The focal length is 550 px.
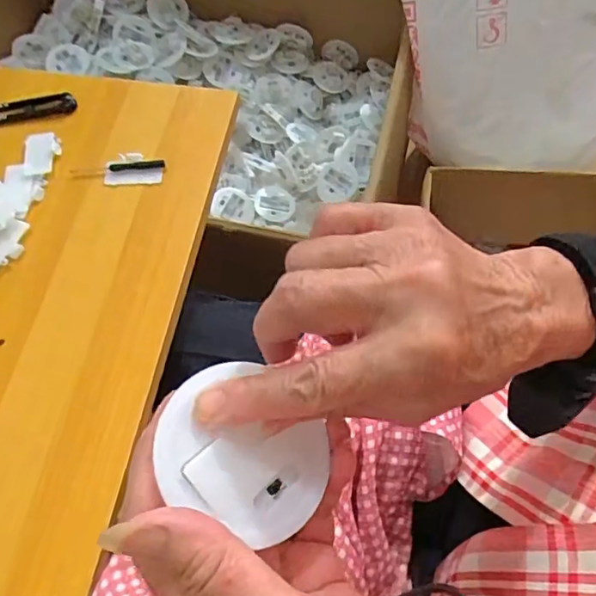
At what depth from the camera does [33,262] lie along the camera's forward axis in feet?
1.465

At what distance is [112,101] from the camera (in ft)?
1.656

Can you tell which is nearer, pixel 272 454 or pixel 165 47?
pixel 272 454

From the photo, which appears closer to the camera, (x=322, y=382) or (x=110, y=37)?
(x=322, y=382)

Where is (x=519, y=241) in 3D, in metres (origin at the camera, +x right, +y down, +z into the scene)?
(0.333, -0.085, 0.795)

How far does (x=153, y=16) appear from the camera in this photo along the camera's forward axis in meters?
0.949

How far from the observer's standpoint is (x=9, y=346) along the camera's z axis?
1.382 feet

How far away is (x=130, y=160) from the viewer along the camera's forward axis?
0.478 metres

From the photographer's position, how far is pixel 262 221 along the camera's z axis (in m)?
0.895

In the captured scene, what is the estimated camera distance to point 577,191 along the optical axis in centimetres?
70.7

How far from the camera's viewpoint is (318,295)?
0.630 ft

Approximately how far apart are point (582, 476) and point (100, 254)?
0.369 m

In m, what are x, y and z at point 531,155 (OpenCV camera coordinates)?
(0.372, -0.227, 0.840)

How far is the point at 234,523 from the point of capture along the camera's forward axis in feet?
0.642

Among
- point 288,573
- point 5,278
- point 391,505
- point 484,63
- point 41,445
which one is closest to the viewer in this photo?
point 288,573

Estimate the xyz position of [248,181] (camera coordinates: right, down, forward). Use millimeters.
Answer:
(-75, -186, 887)

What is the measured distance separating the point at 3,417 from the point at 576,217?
70.9 centimetres

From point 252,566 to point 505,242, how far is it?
72.1cm

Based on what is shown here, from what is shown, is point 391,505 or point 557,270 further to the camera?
point 391,505

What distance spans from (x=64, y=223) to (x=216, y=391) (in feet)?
1.028

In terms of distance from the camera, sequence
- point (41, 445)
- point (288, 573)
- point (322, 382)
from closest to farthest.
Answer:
point (322, 382), point (288, 573), point (41, 445)

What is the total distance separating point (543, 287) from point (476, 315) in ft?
0.182

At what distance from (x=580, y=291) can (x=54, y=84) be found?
18.81 inches
